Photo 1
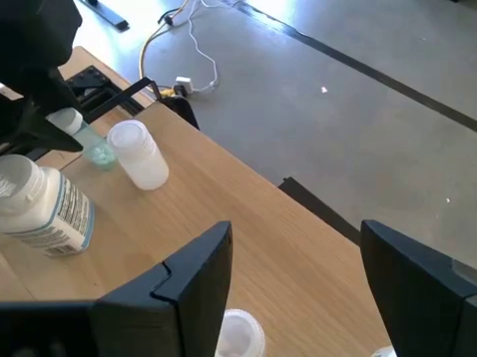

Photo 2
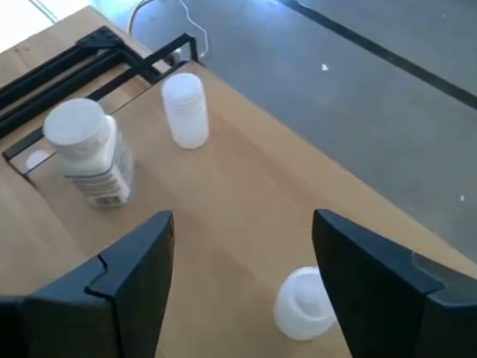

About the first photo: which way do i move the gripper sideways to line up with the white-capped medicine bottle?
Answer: Left.
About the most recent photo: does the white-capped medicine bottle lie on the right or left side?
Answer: Left.
